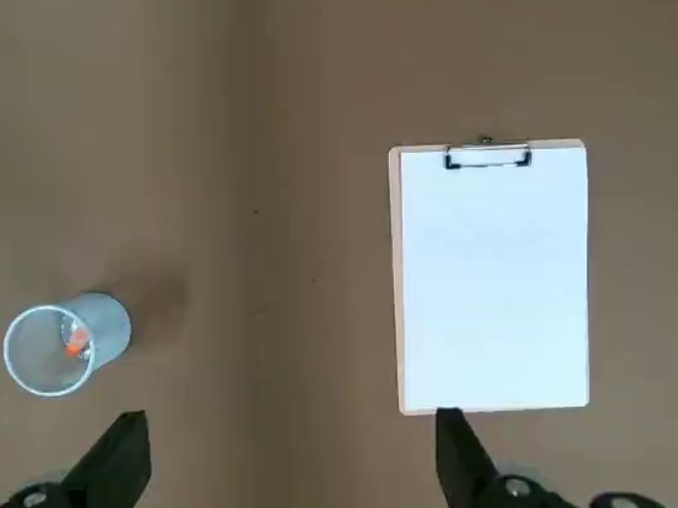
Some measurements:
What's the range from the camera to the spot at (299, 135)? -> About 555 mm.
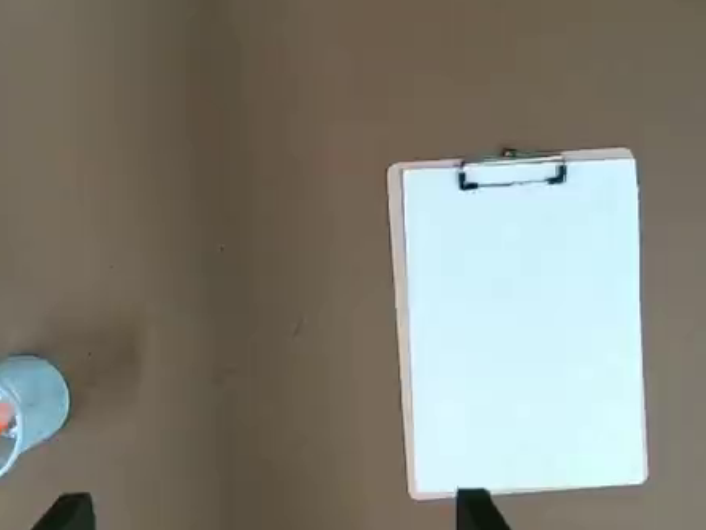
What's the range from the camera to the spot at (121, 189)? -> About 552 mm.
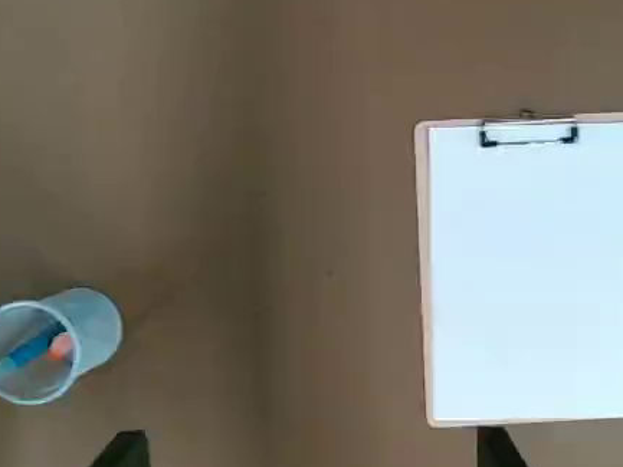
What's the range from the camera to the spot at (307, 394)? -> About 573 mm.
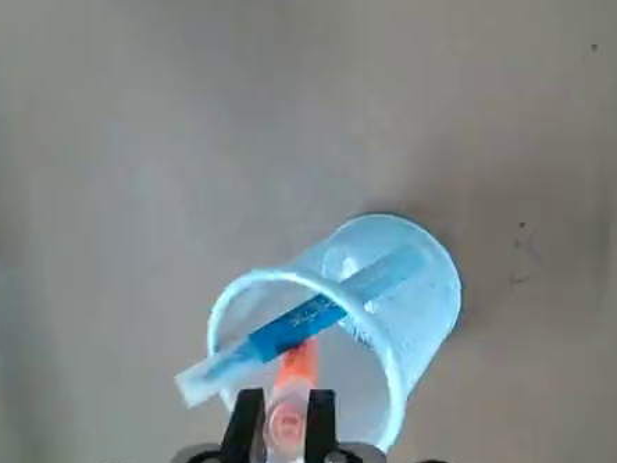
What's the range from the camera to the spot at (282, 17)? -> About 283 mm.
